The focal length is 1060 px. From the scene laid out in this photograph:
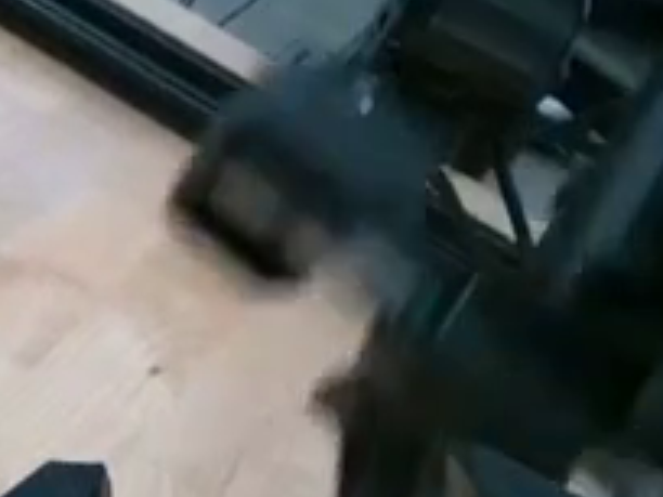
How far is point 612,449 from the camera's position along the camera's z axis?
183mm

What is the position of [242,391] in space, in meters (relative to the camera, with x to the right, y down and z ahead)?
(-0.036, 0.057, 0.418)

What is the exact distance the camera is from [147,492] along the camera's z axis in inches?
13.64

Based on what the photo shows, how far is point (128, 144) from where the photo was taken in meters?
0.54

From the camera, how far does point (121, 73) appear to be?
22.54 inches

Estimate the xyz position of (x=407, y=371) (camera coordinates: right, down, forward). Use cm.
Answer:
(1.1, 2.0, 16.8)

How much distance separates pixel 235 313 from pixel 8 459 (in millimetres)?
153

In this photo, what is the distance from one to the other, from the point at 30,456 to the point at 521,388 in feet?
0.69

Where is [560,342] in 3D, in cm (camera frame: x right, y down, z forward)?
(3.7, 1.6, 18.0)

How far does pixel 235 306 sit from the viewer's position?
0.47 m

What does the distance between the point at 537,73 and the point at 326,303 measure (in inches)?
5.76

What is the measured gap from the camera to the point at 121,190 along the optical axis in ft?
1.64

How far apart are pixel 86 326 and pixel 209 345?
55mm

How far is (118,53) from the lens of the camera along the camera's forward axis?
0.58 m

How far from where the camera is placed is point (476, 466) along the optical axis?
10.2cm

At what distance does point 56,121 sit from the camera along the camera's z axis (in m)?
0.52

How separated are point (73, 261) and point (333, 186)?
29.0 centimetres
